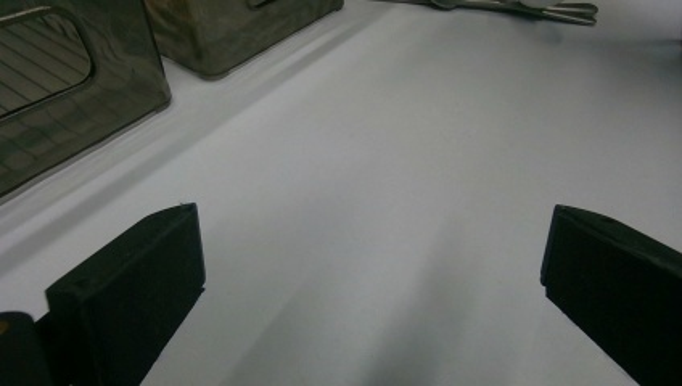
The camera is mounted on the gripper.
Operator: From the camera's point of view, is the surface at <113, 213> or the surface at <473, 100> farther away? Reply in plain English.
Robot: Between the surface at <113, 213> and the surface at <473, 100>, the one that lies farther from the camera is the surface at <473, 100>.
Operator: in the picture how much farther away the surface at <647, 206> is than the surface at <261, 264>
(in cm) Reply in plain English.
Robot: With the surface at <261, 264> set to zero depth, the surface at <647, 206> sits at 4 cm.
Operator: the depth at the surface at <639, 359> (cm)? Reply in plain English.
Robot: The range from the camera to the surface at <639, 359> is 6 cm.
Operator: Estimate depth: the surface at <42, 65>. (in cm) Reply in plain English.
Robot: The surface at <42, 65> lies at roughly 15 cm from the camera.
